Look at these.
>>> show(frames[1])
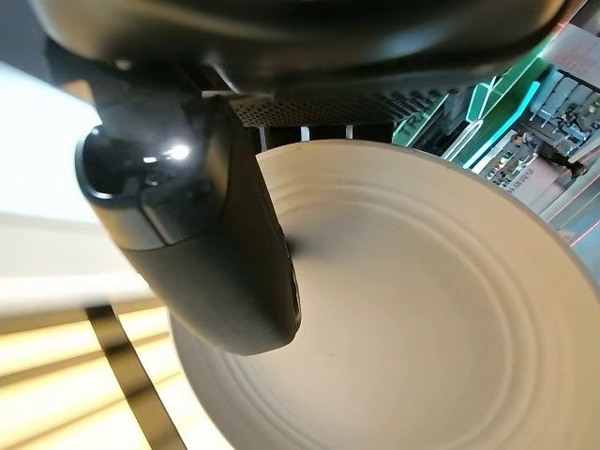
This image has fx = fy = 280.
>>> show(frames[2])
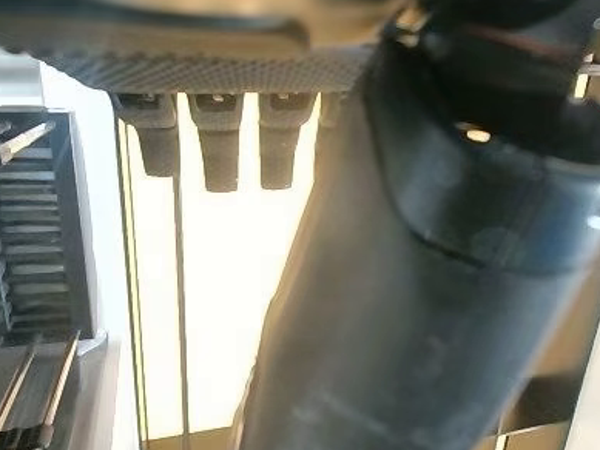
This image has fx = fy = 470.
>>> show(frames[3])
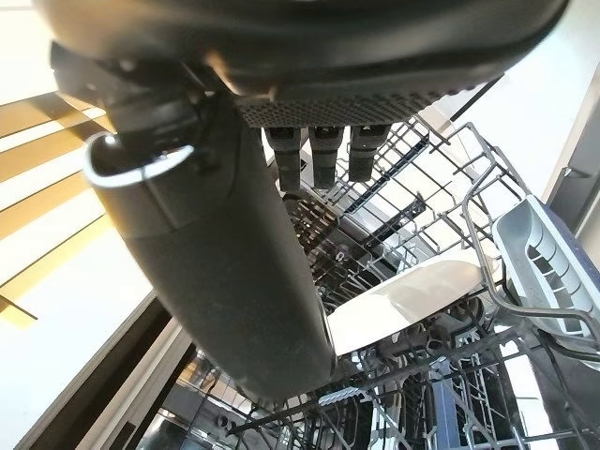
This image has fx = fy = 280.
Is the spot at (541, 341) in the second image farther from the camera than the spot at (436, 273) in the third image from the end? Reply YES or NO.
NO.
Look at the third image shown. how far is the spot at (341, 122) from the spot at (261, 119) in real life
2.1 cm.
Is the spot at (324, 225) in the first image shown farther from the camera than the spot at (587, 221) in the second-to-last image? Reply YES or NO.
YES.
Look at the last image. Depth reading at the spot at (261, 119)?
7.7 cm.
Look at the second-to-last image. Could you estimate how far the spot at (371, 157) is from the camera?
5.0 cm.
